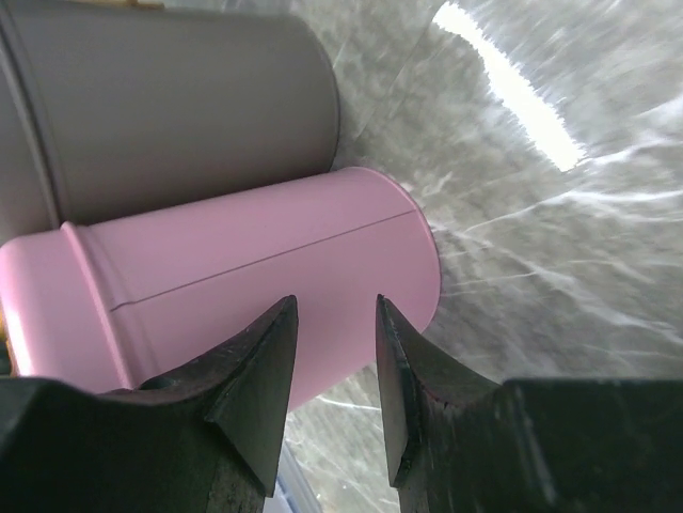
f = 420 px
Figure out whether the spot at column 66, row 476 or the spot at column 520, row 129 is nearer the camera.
the spot at column 66, row 476
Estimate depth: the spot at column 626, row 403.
about 3.3 centimeters
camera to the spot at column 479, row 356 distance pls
about 20.4 centimeters
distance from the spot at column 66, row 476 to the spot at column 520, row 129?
about 16.5 centimeters
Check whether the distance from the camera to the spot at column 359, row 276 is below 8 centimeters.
no
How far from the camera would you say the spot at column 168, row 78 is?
about 17.3 centimeters
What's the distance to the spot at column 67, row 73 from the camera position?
about 15.1 centimeters
